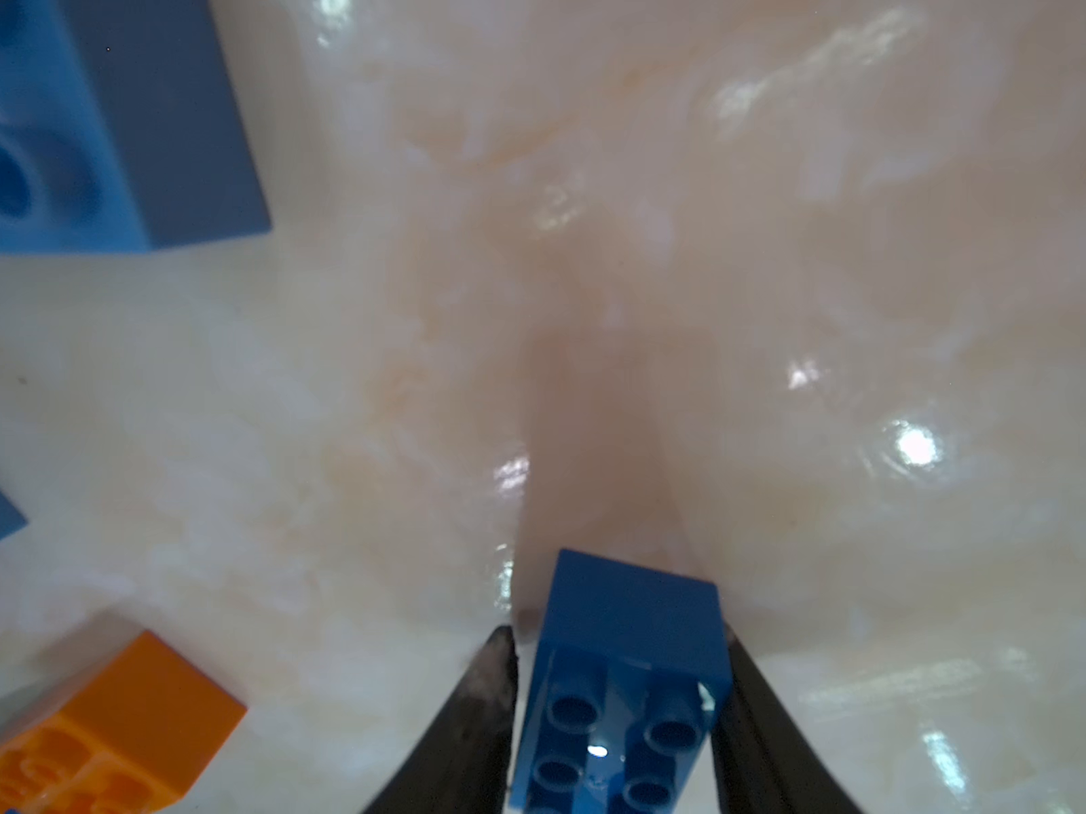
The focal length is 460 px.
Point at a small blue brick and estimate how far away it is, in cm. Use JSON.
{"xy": [631, 682], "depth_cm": 7.5}
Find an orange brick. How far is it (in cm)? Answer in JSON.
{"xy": [110, 750], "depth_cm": 9.6}
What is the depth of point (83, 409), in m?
0.089
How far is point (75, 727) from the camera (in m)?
0.094
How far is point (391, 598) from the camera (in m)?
0.102
